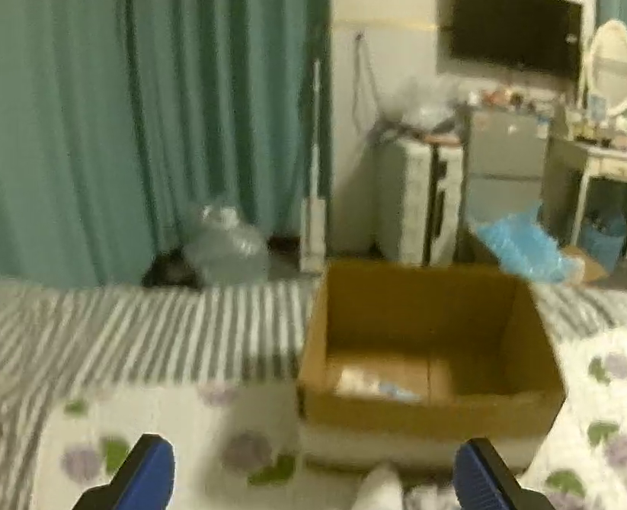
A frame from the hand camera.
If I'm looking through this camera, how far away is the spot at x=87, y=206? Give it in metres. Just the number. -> 1.503
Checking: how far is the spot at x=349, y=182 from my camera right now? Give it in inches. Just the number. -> 90.2
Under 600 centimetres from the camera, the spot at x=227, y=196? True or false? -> true
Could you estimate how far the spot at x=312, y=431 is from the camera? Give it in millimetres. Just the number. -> 354
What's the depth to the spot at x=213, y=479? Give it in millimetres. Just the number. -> 380
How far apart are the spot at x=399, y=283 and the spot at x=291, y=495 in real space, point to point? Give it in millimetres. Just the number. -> 240
